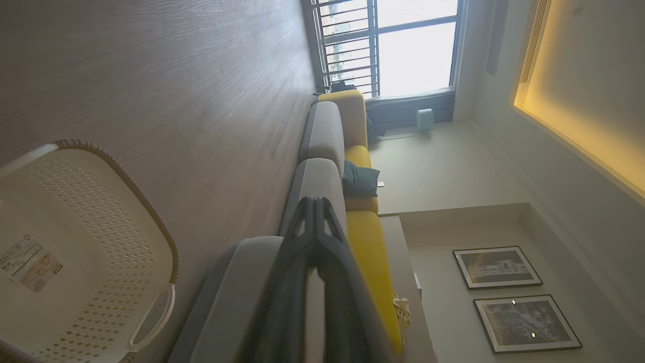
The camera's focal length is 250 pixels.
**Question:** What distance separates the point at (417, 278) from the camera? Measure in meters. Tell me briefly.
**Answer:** Somewhere near 2.15m.

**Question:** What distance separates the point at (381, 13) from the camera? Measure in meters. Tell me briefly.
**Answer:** Somewhere near 3.10m.

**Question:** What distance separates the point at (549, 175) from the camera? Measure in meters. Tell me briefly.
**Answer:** Somewhere near 2.24m.

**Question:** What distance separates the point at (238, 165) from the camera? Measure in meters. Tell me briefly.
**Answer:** Somewhere near 1.04m.

